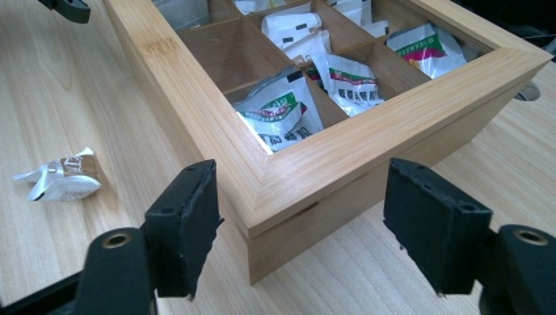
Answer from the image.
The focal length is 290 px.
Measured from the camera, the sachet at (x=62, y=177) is 0.172 meters away.
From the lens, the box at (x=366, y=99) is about 0.200 meters away.
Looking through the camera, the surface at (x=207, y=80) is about 0.155 meters away.
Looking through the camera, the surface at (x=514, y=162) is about 0.243 meters away.
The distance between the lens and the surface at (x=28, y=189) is 0.200 meters.
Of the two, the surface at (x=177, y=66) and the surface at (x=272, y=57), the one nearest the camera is the surface at (x=177, y=66).
